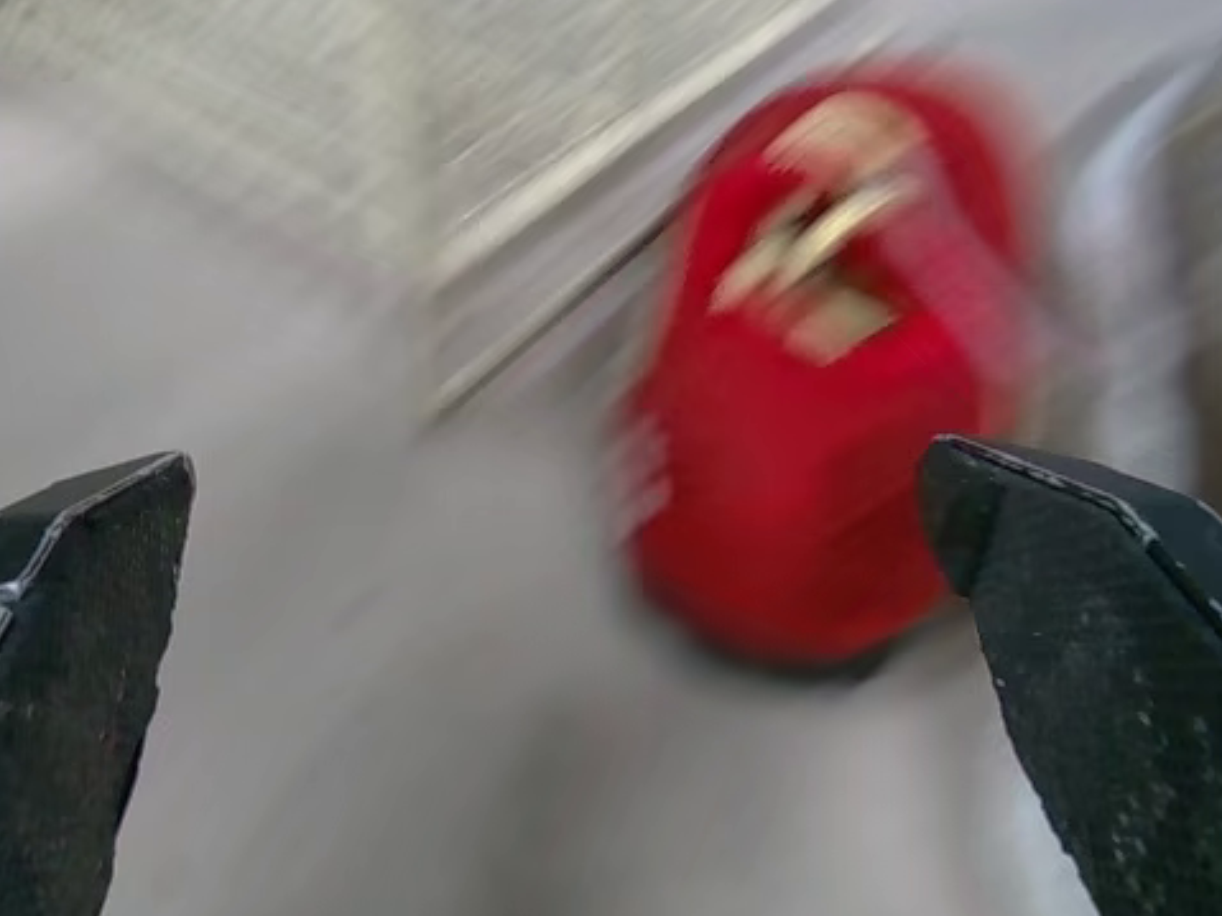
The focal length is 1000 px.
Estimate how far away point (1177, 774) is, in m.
0.07
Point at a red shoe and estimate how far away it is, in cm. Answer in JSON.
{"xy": [845, 304], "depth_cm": 16.0}
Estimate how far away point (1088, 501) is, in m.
0.08
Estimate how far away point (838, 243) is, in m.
0.17
